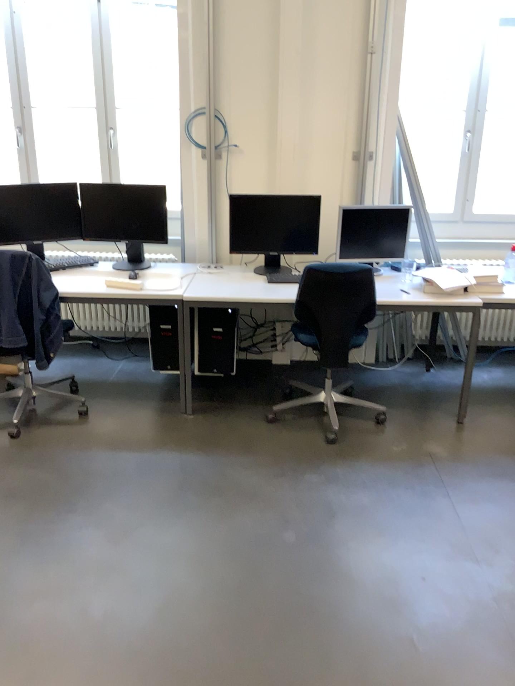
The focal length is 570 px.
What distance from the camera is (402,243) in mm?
3592

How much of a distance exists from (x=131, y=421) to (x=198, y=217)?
4.73 feet

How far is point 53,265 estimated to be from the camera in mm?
3654

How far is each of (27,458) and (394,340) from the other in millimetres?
2572

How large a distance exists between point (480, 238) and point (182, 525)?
3131 mm

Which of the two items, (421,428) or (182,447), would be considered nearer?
(182,447)

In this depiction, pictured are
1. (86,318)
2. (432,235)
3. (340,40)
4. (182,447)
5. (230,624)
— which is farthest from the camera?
(86,318)

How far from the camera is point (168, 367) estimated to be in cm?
361

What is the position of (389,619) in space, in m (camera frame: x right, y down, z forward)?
(0.45, 0.96, 1.93)

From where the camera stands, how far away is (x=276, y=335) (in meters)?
4.05

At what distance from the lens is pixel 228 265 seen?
3.81m

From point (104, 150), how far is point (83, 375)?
1712 millimetres

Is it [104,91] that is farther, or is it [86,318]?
[86,318]

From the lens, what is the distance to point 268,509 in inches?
98.1

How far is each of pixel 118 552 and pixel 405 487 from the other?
1310 millimetres

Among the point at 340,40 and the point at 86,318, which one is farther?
the point at 86,318

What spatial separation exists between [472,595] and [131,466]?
160 cm

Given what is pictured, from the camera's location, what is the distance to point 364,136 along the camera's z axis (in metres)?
3.58

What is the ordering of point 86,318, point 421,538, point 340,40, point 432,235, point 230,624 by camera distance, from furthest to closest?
1. point 86,318
2. point 432,235
3. point 340,40
4. point 421,538
5. point 230,624

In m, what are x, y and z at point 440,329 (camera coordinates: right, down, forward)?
(1.26, -0.04, 3.93)

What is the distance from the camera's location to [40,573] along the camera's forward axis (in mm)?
2111

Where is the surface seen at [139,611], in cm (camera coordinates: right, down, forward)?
(-40, 94, 195)

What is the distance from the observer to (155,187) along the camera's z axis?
11.7 ft
